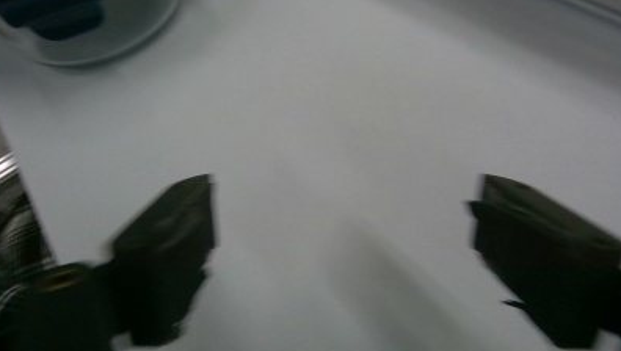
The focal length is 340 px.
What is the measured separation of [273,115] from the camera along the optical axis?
191 mm

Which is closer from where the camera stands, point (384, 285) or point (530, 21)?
point (384, 285)

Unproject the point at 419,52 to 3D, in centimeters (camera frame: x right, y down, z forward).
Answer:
(6.5, -7.3, 20.1)

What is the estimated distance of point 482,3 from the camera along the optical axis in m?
0.214

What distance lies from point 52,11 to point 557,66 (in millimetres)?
298

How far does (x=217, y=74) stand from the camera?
21.3 cm

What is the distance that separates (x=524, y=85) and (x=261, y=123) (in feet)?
0.471

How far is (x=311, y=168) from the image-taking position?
171mm

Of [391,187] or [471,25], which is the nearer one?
[391,187]

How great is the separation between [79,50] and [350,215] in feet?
0.729

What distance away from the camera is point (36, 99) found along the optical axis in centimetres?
22.1

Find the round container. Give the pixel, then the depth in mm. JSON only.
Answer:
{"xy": [124, 22], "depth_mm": 247}

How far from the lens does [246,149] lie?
0.182 meters

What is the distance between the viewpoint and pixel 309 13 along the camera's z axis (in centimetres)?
23.1

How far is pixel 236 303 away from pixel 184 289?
0.077 m

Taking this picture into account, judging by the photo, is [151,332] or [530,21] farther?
[530,21]

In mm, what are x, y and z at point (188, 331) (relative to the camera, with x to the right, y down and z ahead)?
(-50, 64, 140)

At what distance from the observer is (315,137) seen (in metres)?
0.180
